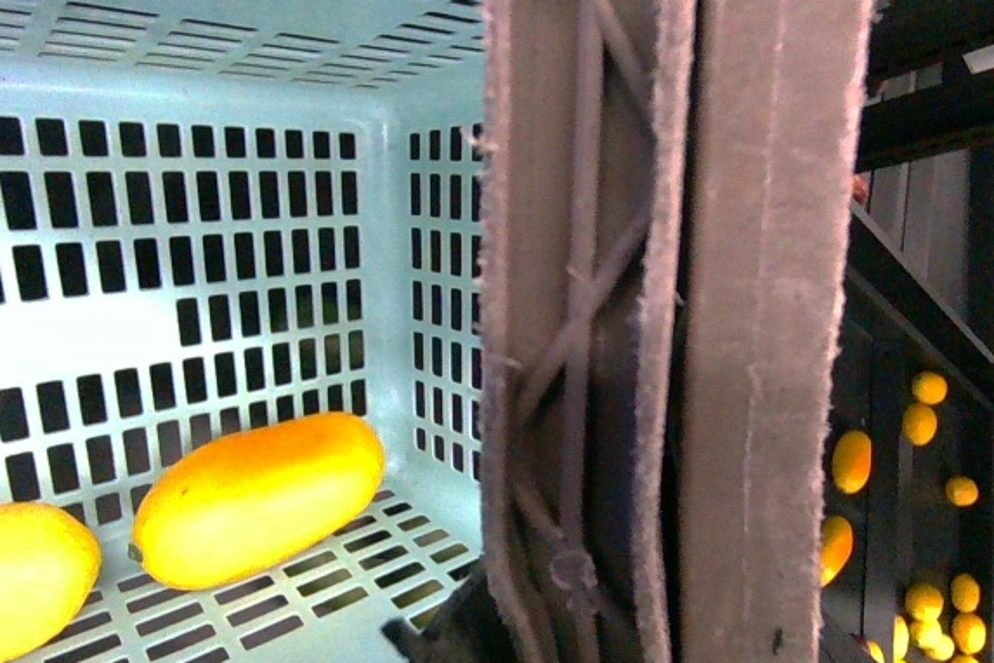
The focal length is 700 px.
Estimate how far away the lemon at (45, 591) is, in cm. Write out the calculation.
Real size: about 5.0 cm
Edges: (45, 504), (45, 644)
Apparent size = 644 - 504 = 140 px
Depth = focal length * real size / apparent size = 700 * 5.0 / 140 = 25.0 cm
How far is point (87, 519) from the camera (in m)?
0.289
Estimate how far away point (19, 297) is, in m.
0.256
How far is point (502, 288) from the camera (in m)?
0.075
